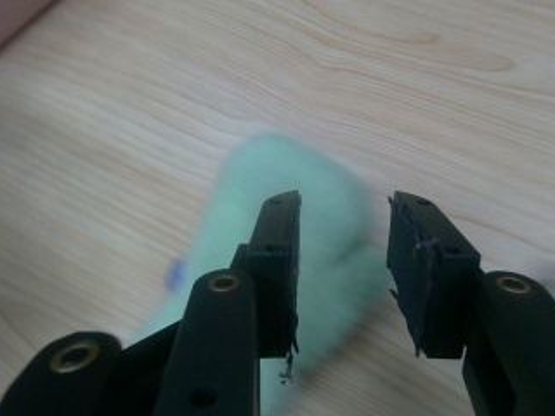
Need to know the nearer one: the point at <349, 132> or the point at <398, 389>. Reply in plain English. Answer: It looks like the point at <398, 389> is nearer.
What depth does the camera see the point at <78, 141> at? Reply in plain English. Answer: Maybe 203 mm.
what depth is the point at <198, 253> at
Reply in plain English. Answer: The point at <198, 253> sits about 170 mm away.
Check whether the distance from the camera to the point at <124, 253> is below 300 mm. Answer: yep
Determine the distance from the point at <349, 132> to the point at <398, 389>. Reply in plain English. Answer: Straight line: 116 mm.
